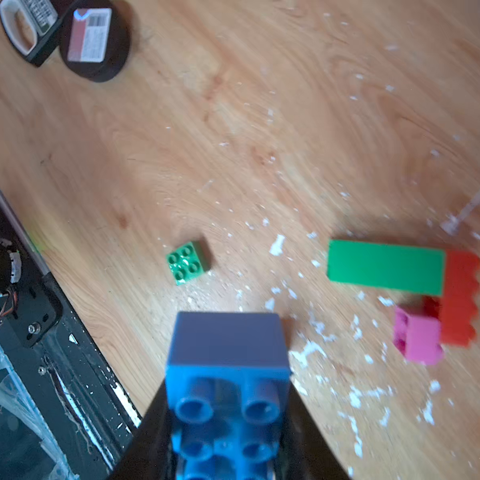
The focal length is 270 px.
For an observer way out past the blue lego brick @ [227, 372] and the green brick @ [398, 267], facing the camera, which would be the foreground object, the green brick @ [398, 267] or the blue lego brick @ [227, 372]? the green brick
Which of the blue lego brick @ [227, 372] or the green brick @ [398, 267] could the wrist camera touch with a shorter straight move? the blue lego brick
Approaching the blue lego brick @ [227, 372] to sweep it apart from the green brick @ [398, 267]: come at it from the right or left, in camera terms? right
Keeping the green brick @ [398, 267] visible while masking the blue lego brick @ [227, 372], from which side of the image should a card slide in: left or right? left
